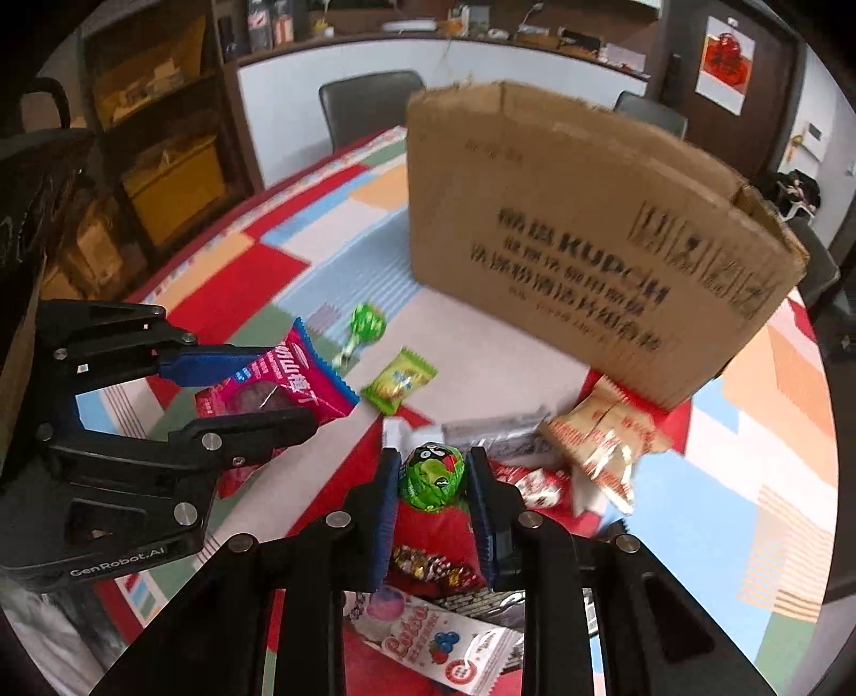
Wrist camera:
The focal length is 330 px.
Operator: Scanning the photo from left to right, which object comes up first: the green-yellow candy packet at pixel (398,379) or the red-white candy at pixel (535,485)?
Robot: the green-yellow candy packet
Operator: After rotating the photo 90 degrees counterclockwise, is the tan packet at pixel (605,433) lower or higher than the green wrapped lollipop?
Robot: higher
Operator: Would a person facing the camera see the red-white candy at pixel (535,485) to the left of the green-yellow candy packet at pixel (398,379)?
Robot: yes
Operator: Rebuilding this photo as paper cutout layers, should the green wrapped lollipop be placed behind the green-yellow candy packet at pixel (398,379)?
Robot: no
